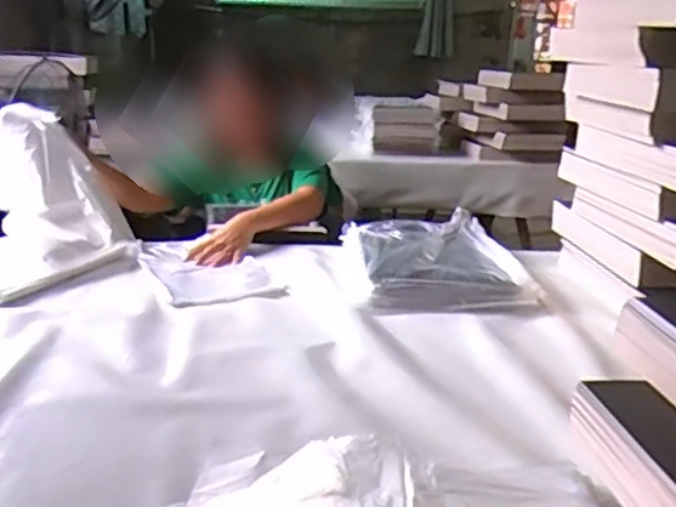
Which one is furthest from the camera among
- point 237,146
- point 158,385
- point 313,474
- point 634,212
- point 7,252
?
point 237,146

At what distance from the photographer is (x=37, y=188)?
1235 millimetres

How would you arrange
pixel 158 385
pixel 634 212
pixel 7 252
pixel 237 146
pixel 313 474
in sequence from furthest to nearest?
pixel 237 146 → pixel 7 252 → pixel 634 212 → pixel 158 385 → pixel 313 474

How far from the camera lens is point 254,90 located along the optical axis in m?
1.747

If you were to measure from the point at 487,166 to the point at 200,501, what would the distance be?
6.927 ft

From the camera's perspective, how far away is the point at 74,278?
120.7cm

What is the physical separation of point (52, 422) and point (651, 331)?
65.0cm

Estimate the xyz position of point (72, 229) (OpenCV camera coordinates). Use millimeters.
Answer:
(-505, -45, 1301)

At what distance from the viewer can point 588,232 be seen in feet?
4.307

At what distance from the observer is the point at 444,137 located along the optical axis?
2.758 meters

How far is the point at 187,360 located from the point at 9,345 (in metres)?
0.263

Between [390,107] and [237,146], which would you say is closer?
[237,146]

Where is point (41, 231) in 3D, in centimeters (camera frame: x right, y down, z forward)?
(-55.0, -4.2, 126.8)

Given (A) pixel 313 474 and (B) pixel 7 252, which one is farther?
(B) pixel 7 252

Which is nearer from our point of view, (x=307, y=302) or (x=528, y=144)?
(x=307, y=302)

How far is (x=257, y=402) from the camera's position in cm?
85.4

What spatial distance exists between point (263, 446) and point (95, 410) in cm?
21.7

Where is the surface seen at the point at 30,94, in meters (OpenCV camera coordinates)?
(-0.878, -0.457, 1.952)

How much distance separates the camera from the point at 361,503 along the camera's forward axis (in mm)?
614

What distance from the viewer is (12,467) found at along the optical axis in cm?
70.1

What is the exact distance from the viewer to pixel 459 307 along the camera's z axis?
3.761 feet

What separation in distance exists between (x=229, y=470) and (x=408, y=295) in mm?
521

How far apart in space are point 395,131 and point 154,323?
1750mm
